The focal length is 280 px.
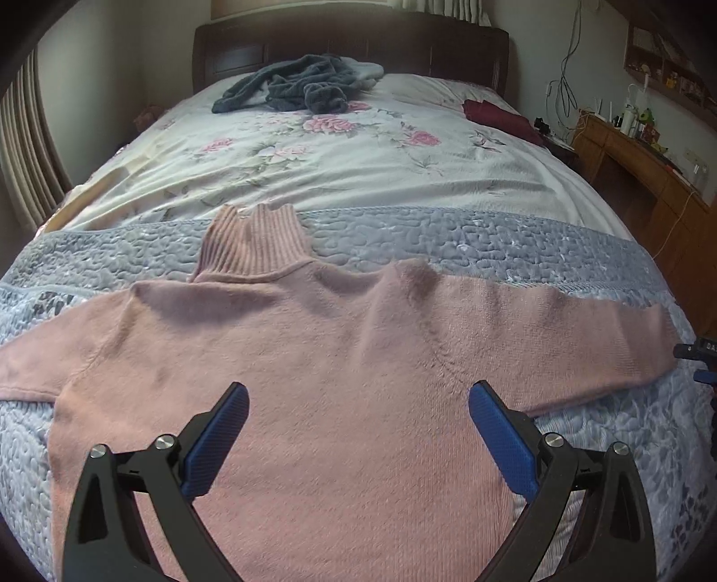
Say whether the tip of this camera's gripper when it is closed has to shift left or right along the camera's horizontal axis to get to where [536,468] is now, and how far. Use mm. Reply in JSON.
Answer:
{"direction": "right", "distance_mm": 53}

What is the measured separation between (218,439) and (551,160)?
100.1 centimetres

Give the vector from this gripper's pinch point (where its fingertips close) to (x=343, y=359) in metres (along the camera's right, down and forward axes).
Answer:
(-0.013, 0.014, 0.107)

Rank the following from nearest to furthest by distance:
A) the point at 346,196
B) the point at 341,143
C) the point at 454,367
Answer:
the point at 454,367 < the point at 346,196 < the point at 341,143

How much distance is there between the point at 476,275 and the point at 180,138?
2.929ft

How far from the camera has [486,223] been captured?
1.174 ft

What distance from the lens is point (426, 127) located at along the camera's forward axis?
624mm

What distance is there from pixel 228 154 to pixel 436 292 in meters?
0.557

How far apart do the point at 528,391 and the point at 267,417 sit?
218mm

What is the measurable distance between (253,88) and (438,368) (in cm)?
109.8

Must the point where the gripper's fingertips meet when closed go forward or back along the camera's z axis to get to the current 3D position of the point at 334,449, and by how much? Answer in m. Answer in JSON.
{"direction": "forward", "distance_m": 0.053}

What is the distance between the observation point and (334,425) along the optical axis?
0.196 meters

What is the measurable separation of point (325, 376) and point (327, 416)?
36 mm

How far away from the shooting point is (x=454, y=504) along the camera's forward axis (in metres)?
0.144

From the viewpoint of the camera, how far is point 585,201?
46.4 centimetres

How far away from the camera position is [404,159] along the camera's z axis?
19.94 inches

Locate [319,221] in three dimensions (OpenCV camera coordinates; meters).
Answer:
(-0.054, -0.117, 0.374)

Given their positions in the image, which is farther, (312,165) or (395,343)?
(312,165)

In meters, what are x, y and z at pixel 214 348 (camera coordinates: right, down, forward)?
(-0.141, 0.044, 0.241)

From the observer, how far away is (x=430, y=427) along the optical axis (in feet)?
0.616

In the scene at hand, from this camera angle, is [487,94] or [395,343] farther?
[487,94]

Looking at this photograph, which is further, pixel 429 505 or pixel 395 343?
pixel 395 343

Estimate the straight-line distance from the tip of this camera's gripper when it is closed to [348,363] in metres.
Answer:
0.105

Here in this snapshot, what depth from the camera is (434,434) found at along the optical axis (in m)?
0.184

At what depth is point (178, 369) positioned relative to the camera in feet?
0.723

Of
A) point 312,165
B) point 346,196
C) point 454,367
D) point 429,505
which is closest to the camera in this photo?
point 429,505

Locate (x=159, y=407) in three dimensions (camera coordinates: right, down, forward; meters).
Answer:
(-0.183, 0.095, 0.191)
